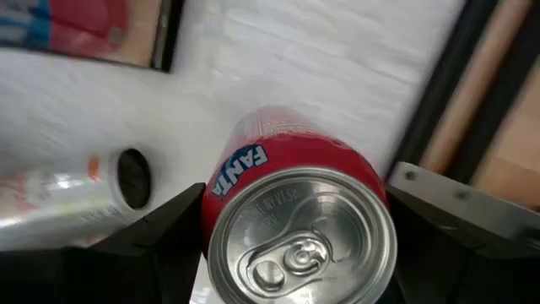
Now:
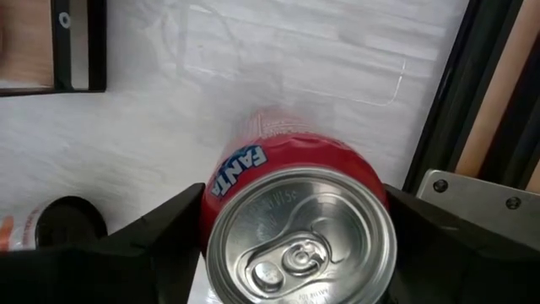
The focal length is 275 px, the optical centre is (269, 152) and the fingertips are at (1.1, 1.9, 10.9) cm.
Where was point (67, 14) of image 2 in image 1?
[164, 18]
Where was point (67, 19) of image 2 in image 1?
[164, 20]
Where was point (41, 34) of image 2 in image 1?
[145, 28]
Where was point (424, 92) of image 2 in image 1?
[406, 105]
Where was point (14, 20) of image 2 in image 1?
[132, 16]
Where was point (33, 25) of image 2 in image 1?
[144, 23]
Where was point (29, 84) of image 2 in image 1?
[132, 61]
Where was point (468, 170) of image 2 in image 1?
[433, 164]
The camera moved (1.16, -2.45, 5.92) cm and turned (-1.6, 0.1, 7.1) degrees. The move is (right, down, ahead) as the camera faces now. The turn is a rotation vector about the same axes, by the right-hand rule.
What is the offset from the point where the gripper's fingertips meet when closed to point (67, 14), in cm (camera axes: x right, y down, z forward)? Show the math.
Same point in image 1: (164, 18)
Lens distortion: small
Without the rotation = (164, 18) rotated by (1.6, -0.1, -7.1) degrees = (146, 23)
Disparity in x = 146 - 67 = 79 px
Pixels from centre = 146 - 269 = -123 px
Depth = (focal length × move right - pixels from centre × move ahead) / disparity = (275 × 1.16 - (-123) × 5.92) / 79 = (319 - (-728.16)) / 79 = 1047.16 / 79 = 13.3 cm
Right of the camera ≈ -9.9 cm
Down from the camera ≈ -6.8 cm
Offset = (right, down, depth) - fingertips = (-9.9, -6.8, 13.3) - (1.1, 1.9, 10.9) = (-11.0, -8.7, 2.4) cm
Would the fingertips close on that exact spot? no
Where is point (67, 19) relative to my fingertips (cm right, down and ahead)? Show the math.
Same point in image 1: (164, 20)
Lens distortion: small
Without the rotation = (164, 20) rotated by (1.6, -0.1, -7.1) degrees = (146, 25)
Disparity in x = 146 - 67 = 79 px
Pixels from centre = 146 - 269 = -123 px
Depth = (focal length × move right - pixels from centre × move ahead) / disparity = (275 × 1.16 - (-123) × 5.92) / 79 = (319 - (-728.16)) / 79 = 1047.16 / 79 = 13.3 cm
Right of the camera = (x - centre x) × depth / focal length = (67 - 269) × 13.3 / 275 = -9.8 cm
Down from the camera = (y - centre y) × depth / focal length = (19 - 152) × 13.3 / 275 = -6.4 cm
Offset = (right, down, depth) - fingertips = (-9.8, -6.4, 13.3) - (1.1, 1.9, 10.9) = (-10.9, -8.3, 2.4) cm
Would the fingertips close on that exact spot? no
